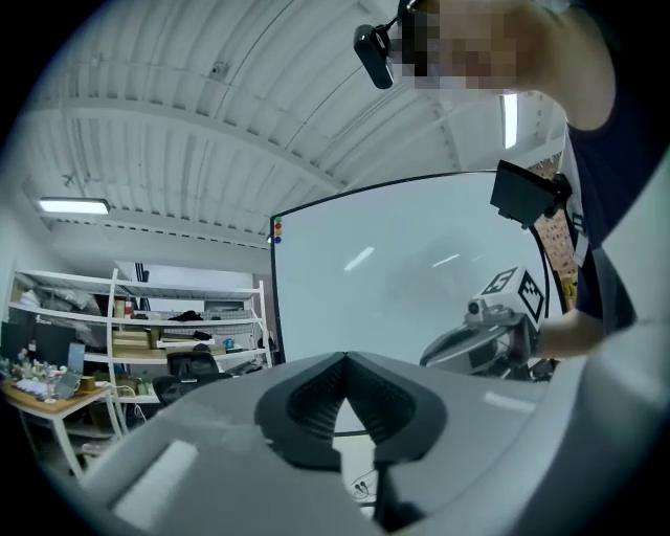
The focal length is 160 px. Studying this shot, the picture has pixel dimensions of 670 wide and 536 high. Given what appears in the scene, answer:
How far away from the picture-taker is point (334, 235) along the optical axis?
1.897 feet

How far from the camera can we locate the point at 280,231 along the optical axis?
2.056 feet

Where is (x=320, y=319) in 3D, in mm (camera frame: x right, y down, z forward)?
(-62, 158, 505)

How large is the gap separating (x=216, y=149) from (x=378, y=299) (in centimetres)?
189.3

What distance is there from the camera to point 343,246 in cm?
55.9

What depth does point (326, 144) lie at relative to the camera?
136.1cm

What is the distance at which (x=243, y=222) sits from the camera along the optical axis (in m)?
2.126

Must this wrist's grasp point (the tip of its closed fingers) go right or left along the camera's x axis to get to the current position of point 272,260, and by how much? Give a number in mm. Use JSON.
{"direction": "left", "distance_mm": 274}

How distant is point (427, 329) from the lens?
0.438 m

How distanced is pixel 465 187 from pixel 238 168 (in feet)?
6.384

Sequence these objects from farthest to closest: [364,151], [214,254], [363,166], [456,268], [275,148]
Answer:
[214,254] → [363,166] → [364,151] → [275,148] → [456,268]

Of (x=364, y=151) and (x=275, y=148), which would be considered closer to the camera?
(x=275, y=148)

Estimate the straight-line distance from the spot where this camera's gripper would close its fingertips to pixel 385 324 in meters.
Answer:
0.397

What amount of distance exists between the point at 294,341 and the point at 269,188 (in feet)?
6.136

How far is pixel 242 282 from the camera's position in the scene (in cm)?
432.0

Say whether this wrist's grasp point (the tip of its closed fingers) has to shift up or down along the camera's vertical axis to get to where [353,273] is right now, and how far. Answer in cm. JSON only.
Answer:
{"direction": "up", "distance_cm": 4.7}

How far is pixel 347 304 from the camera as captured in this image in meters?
0.505

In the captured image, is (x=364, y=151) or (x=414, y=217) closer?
(x=414, y=217)

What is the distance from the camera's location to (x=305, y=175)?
1.477 meters

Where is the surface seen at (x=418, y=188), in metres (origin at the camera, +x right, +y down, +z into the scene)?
(0.323, -0.341, 0.568)

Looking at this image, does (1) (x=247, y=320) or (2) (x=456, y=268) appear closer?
(2) (x=456, y=268)

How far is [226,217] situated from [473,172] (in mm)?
2666

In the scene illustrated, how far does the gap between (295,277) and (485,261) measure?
693mm

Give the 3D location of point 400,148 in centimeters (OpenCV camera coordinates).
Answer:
(65.0, -132.8, 138.0)

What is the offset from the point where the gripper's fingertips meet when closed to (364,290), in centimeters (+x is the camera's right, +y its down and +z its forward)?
(7.4, 0.8, 39.6)

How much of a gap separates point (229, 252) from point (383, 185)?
2.810 m

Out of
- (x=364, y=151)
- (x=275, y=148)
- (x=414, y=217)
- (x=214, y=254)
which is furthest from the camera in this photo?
(x=214, y=254)
